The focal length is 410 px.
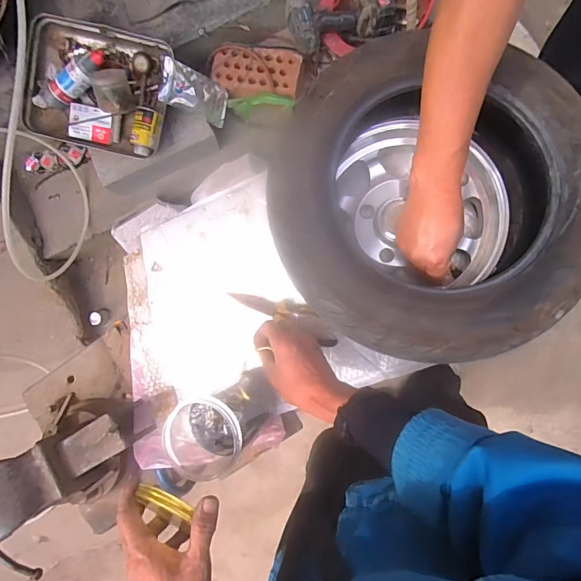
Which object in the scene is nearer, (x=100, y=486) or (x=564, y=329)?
(x=100, y=486)

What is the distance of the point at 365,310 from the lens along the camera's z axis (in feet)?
1.495

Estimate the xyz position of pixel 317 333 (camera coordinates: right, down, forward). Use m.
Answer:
(0.042, 0.067, 0.626)

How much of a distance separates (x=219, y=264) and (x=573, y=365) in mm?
1178

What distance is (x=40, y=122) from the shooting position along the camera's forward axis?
1056mm

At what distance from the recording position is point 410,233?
19.36 inches

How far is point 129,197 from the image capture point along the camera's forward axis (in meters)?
1.174

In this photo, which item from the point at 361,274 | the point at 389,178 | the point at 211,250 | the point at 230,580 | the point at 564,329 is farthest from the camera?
the point at 230,580

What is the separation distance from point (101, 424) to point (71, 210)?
87.2 cm

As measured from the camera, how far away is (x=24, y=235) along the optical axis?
1.163m

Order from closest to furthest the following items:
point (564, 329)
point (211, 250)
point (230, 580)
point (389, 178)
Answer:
point (389, 178) < point (211, 250) < point (564, 329) < point (230, 580)

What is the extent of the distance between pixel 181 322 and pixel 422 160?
1.485ft

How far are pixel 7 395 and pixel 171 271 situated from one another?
1141 millimetres

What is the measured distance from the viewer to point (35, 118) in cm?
104.0

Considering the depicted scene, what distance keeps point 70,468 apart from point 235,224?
17.24 inches

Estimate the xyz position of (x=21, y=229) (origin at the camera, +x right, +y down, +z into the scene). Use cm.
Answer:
(-76.9, -17.3, 116.0)

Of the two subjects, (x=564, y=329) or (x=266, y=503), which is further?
(x=266, y=503)

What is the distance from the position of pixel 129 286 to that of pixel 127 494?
0.389 meters

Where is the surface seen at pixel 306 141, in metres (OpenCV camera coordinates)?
(0.019, -0.171, 0.467)

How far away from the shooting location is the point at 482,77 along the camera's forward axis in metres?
0.402

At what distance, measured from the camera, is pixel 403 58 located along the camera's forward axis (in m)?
0.496

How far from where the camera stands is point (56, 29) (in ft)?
3.284

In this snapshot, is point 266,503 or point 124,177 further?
point 266,503
